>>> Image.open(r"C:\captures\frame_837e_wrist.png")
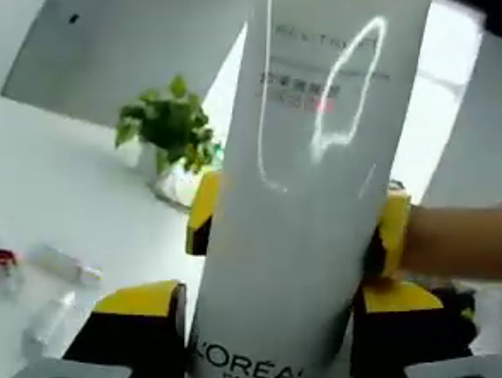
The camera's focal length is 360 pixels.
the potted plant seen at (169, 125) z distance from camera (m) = 1.2
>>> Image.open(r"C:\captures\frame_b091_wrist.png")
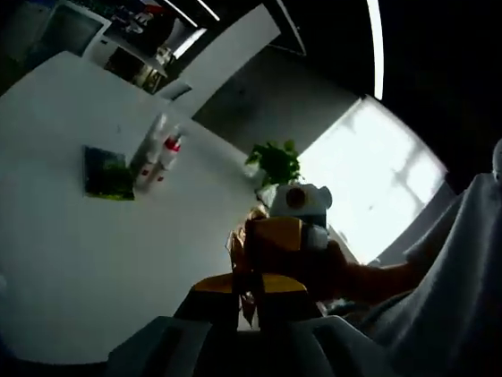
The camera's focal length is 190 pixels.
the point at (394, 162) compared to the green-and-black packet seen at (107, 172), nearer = green-and-black packet seen at (107, 172)
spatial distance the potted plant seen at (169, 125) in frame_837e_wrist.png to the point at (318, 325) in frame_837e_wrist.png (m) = 1.2
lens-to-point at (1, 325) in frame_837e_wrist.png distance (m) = 0.3
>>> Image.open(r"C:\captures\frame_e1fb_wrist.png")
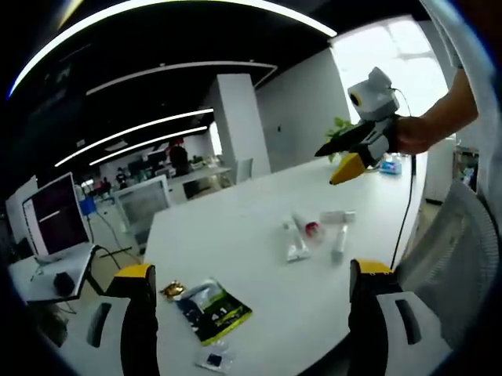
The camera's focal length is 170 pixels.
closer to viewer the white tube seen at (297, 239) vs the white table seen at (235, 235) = white tube
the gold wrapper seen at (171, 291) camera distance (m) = 0.3
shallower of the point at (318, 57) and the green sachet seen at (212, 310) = green sachet seen at (212, 310)
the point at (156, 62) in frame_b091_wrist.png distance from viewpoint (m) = 2.3
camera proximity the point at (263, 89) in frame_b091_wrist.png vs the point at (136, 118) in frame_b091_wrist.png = point at (136, 118) in frame_b091_wrist.png
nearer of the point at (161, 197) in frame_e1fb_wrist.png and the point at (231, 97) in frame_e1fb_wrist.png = point at (161, 197) in frame_e1fb_wrist.png
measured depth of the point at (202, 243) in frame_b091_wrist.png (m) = 0.4
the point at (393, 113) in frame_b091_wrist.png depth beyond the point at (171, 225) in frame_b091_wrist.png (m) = 1.7
